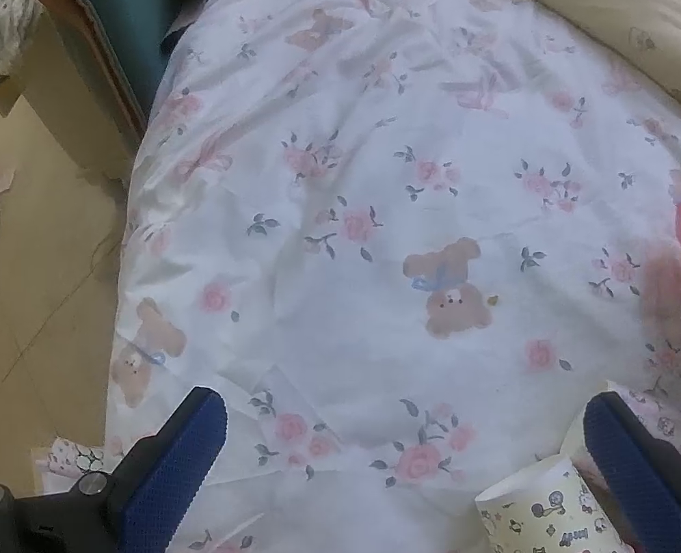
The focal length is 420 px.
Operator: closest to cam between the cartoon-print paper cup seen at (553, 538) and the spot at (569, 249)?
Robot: The cartoon-print paper cup seen at (553, 538).
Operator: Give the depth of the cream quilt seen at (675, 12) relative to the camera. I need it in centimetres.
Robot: 27.4 centimetres.
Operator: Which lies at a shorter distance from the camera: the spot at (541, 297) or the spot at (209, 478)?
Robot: The spot at (209, 478).
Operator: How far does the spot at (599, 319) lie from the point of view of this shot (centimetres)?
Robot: 24.2 centimetres.
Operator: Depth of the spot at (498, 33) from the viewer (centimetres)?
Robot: 36.2 centimetres.
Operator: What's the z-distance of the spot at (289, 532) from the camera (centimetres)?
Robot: 20.3 centimetres.
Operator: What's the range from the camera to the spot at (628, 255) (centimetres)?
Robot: 26.0 centimetres.
